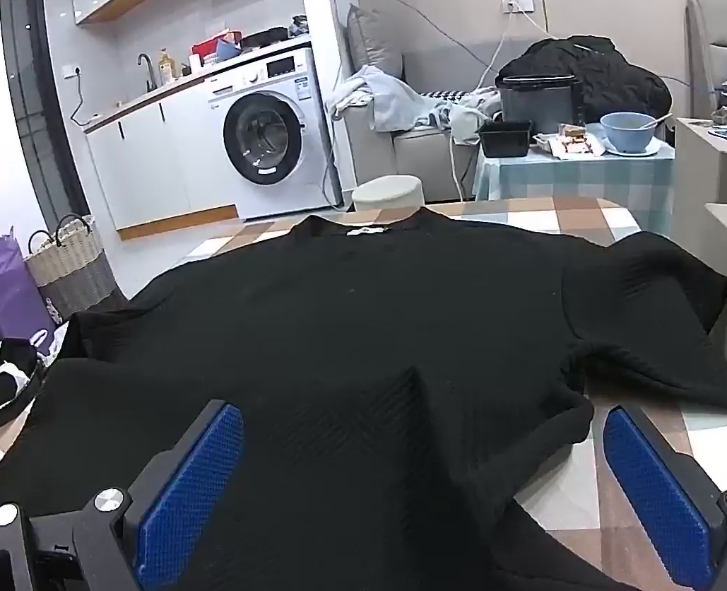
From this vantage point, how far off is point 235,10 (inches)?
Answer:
92.5 in
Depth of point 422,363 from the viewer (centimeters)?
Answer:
32.8 cm
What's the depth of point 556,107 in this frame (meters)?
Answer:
1.225 m
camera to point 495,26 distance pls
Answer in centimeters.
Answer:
211.5 cm
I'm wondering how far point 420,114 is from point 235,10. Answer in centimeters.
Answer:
165.2 cm
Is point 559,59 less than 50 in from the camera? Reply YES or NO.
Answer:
NO
